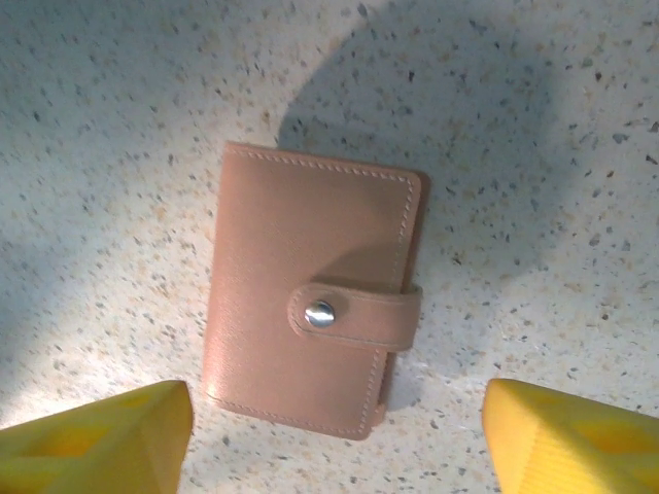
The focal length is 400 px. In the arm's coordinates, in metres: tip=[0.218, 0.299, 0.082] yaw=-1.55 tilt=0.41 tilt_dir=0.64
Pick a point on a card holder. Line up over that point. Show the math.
Card holder: pixel (314, 304)
Going straight down, the gripper lands at: (371, 332)
Gap right in the picture ≈ -0.019 m
Gap up in the picture ≈ 0.009 m
Picture right, in the arm's axes = (cos(yaw), sin(yaw)) = (cos(-1.55), sin(-1.55)) = (0.021, -1.000)
Picture up, in the arm's axes = (-sin(yaw), cos(yaw)) = (1.000, 0.021)
Move = gap right * picture right + gap up * picture up = -0.019 * (0.021, -1.000) + 0.009 * (1.000, 0.021) = (0.009, 0.019) m
New position = tip + move = (0.218, 0.299) + (0.009, 0.019) = (0.227, 0.318) m
Distance to move = sqrt(0.009^2 + 0.019^2) = 0.021 m
Lined up before moving (within 0.02 m)? 0.021 >= 0.02, so no
